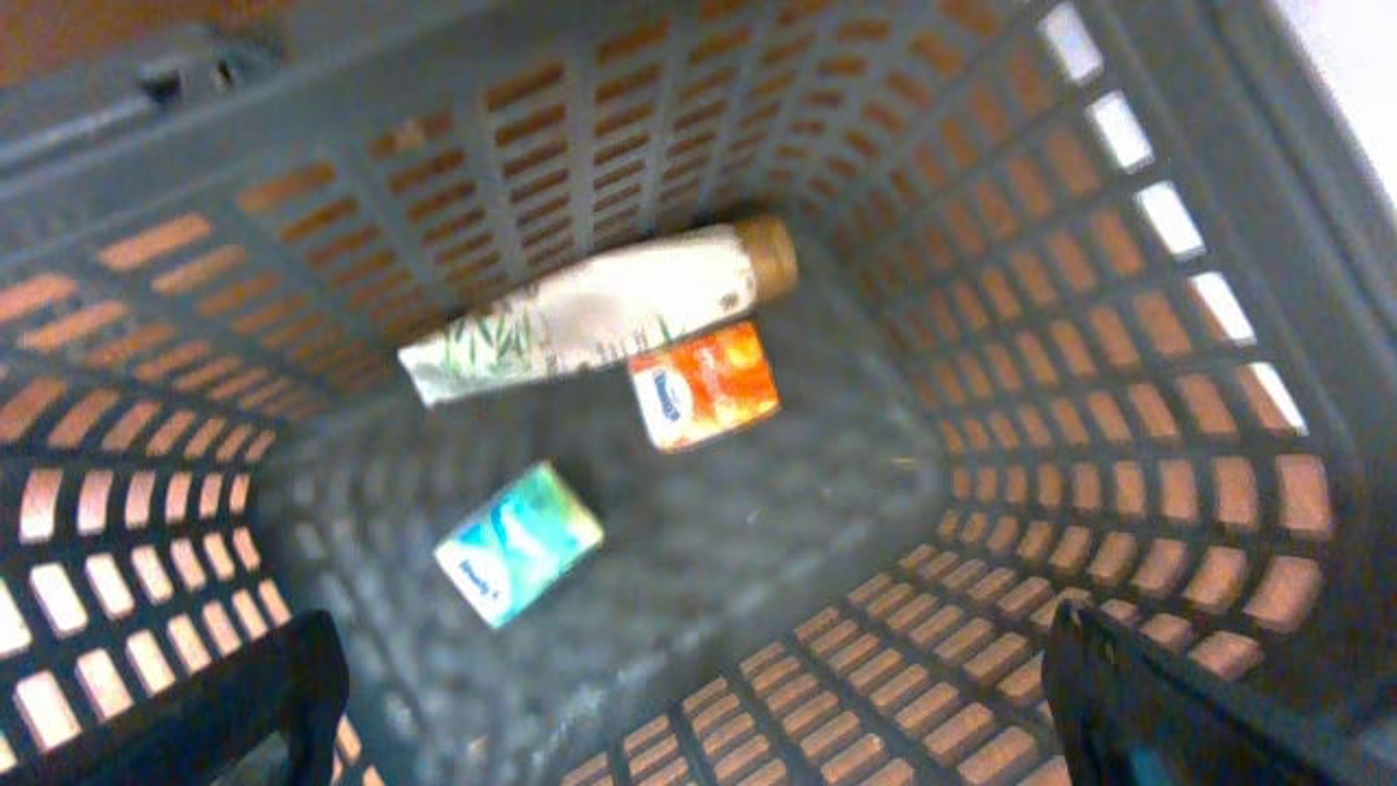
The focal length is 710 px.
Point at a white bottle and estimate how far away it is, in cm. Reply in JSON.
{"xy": [651, 291], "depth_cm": 37.1}
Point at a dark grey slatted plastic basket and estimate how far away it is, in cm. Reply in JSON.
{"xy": [1079, 330], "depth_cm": 29.8}
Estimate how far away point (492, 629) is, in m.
0.379
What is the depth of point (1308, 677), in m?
0.202
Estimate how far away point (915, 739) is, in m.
0.262
